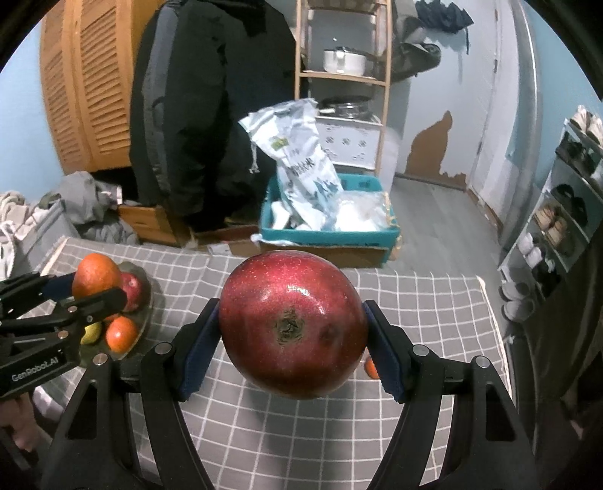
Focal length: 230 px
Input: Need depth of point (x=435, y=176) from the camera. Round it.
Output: 1.47 metres.
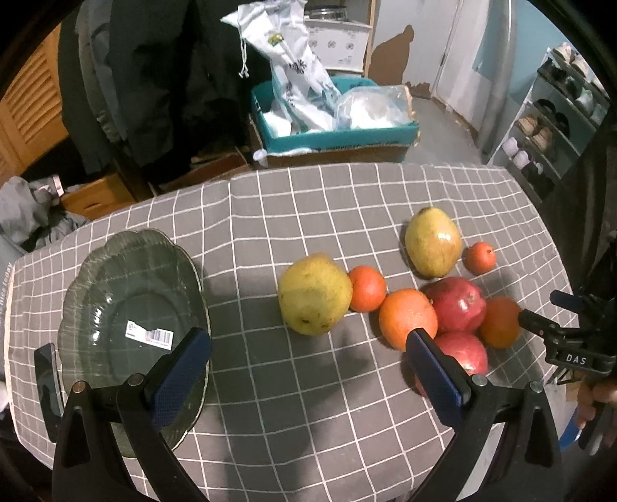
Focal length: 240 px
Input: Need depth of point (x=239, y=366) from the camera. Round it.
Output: 0.19 metres.
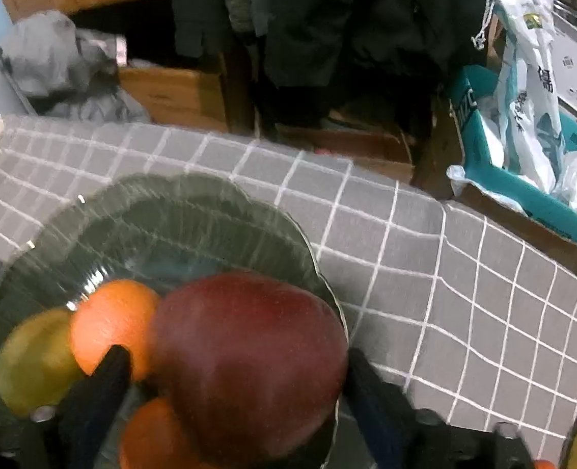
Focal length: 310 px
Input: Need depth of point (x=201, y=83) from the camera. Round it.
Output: 0.63 metres.
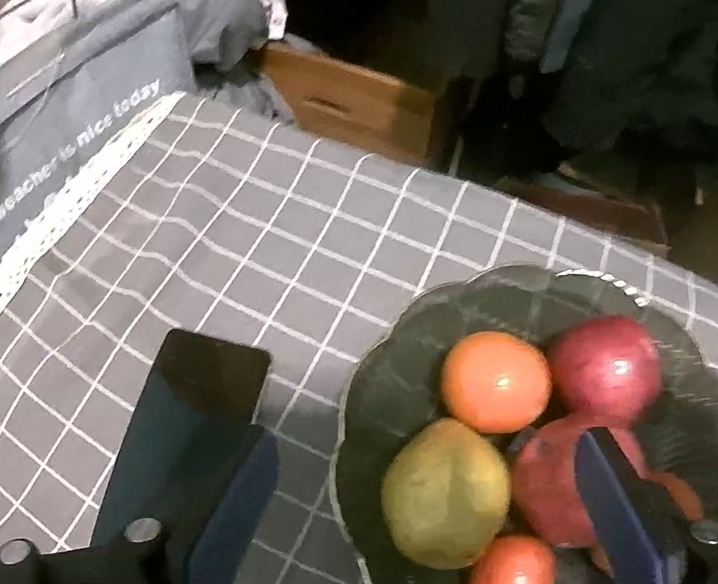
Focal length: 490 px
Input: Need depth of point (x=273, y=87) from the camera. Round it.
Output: 0.81 metres.
